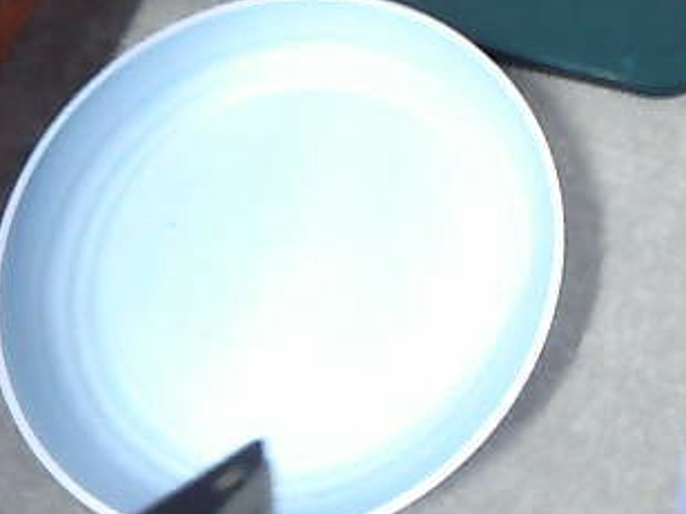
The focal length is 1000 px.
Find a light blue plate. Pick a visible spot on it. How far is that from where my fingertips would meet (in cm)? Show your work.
Where the fingertips would meet: at (486, 513), depth ≈ 12.3 cm
Light blue plate: at (279, 261), depth ≈ 35.8 cm
Forward = object depth − fingertip depth = 35.8 − 12.3 = 23.5 cm
Right of the fingertips ≈ -7.2 cm
Down from the fingertips ≈ -3.4 cm
Total distance = √(forward² + right² + down²) = √(23.5² + (-7.2)² + (-3.4)²) = 24.8 cm
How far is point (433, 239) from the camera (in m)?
0.35
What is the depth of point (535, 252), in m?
0.34
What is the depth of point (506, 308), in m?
0.34
